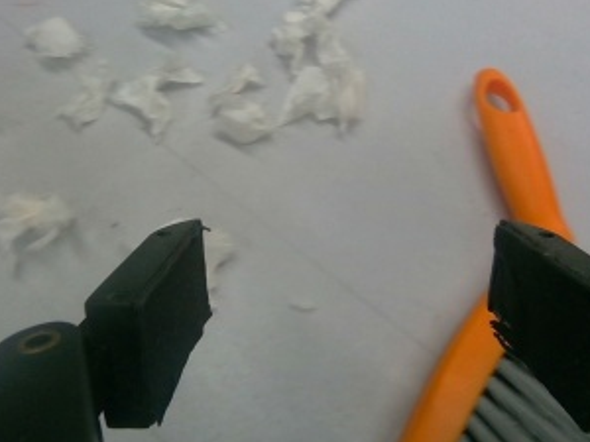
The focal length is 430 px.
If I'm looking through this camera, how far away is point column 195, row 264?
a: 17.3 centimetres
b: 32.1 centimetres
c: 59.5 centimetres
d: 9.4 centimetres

d

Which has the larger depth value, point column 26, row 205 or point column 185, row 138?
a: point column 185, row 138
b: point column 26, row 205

a

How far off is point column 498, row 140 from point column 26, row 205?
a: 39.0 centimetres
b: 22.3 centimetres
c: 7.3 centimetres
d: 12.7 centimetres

b

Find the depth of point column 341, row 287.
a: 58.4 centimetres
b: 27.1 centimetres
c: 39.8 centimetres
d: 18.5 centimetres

d

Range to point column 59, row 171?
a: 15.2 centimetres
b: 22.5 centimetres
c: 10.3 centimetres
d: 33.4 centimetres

b

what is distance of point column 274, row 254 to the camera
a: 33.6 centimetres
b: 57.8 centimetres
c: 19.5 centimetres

c

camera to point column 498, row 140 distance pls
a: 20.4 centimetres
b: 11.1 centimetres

a

